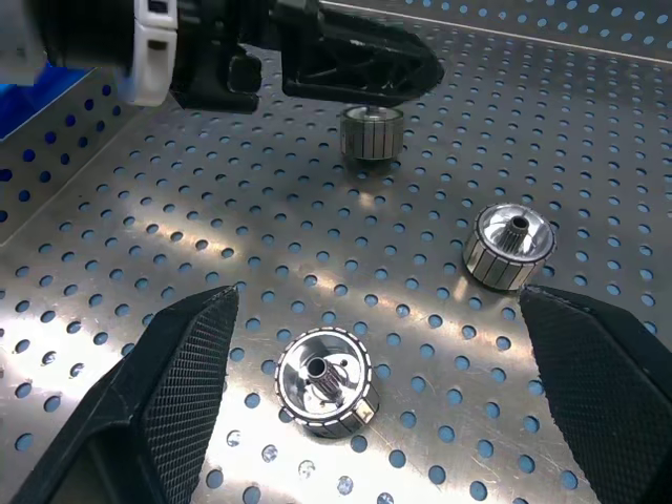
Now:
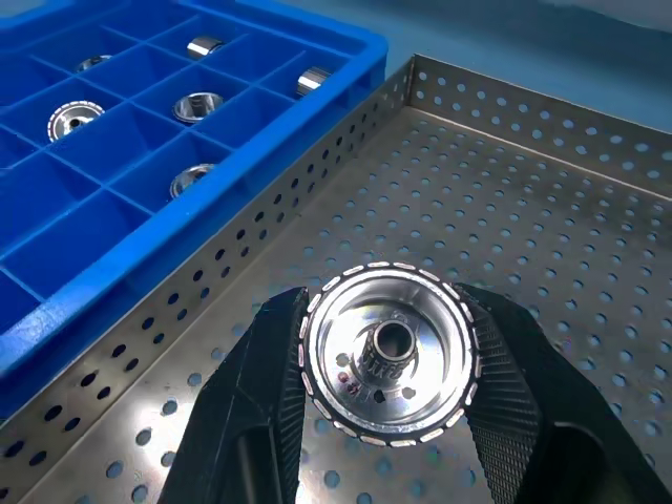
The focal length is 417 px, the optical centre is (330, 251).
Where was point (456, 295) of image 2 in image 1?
moved
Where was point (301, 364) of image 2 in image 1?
on the gripper
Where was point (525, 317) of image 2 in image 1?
on the gripper
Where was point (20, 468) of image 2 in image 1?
out of view
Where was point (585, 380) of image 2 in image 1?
on the gripper
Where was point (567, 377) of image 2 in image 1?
on the gripper
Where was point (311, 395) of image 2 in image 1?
on the gripper
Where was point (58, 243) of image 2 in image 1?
out of view
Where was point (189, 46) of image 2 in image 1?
out of view
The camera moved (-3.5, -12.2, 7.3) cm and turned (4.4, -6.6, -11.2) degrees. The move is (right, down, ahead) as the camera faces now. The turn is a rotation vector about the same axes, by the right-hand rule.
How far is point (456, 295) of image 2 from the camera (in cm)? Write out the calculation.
In image 1: it moved, so can't triangulate
Depth ~ 8.5 cm
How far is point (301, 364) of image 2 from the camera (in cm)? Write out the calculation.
In image 1: it moves with the camera, so can't triangulate
Depth ~ 8.1 cm
